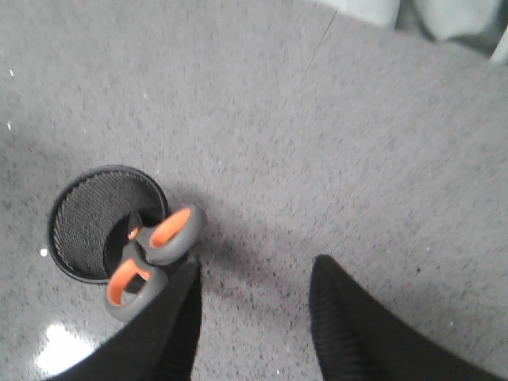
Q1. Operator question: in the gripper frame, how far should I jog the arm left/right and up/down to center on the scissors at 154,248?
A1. Shift 5.9 cm to the left and 4.6 cm down.

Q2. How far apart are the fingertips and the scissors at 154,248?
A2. The gap is 12.7 cm.

